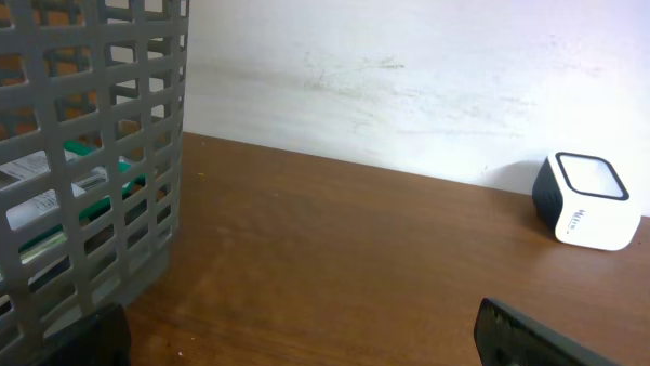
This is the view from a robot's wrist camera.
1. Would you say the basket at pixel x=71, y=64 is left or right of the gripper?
left
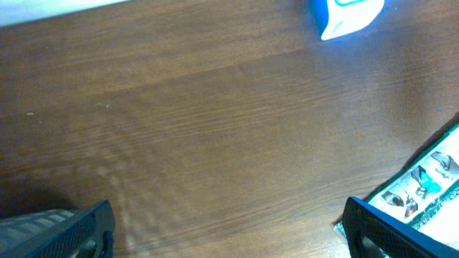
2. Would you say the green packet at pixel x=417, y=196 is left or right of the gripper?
right
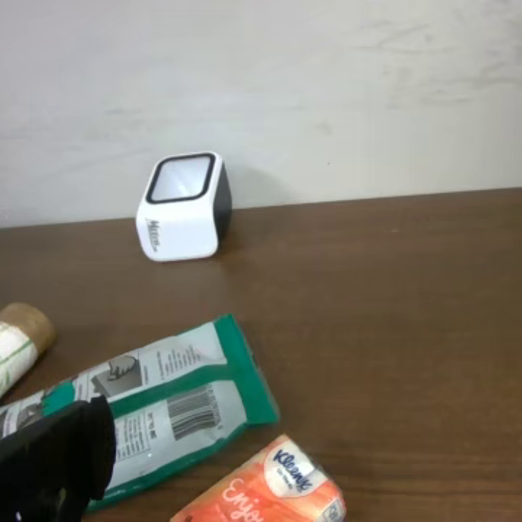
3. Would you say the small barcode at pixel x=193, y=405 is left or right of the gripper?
left
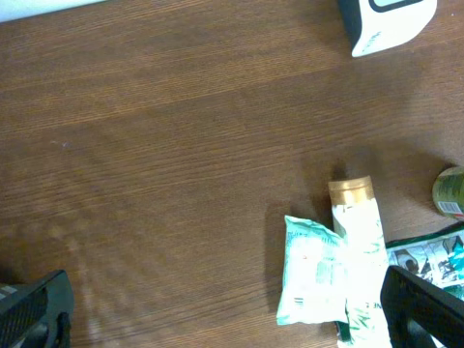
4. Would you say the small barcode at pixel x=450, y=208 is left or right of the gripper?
right
